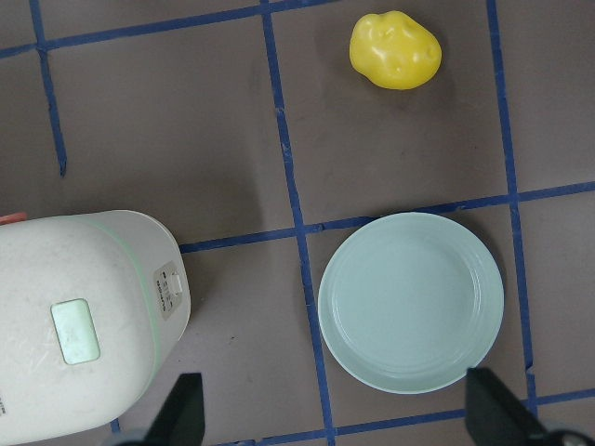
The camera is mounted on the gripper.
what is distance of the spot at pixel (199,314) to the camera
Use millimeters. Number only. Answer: 491
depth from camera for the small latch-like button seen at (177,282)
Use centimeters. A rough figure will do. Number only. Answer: 41
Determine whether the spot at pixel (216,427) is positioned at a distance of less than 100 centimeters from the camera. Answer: Yes
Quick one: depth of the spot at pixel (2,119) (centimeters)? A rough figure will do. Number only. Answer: 47
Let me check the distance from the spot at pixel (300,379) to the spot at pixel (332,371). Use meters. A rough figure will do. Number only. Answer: 0.04
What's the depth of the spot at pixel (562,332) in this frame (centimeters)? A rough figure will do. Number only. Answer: 50
